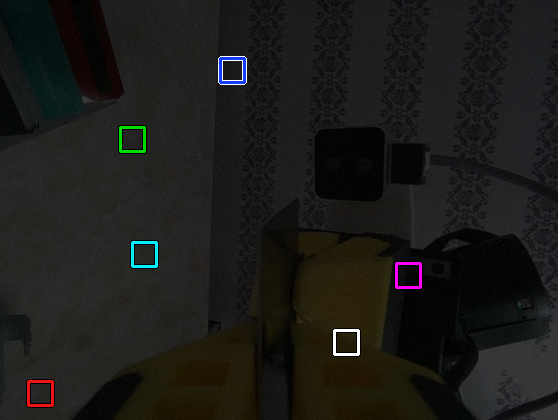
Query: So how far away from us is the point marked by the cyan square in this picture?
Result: 0.45 m.
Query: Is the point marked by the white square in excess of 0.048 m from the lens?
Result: Yes.
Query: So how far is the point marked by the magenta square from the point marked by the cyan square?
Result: 0.36 m.
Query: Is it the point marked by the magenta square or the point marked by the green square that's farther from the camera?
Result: The point marked by the green square.
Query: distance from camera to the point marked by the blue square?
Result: 0.70 m.
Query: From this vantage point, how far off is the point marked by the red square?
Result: 0.30 m.
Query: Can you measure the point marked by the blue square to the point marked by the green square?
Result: 0.37 m.
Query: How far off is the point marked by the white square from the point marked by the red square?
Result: 0.34 m.
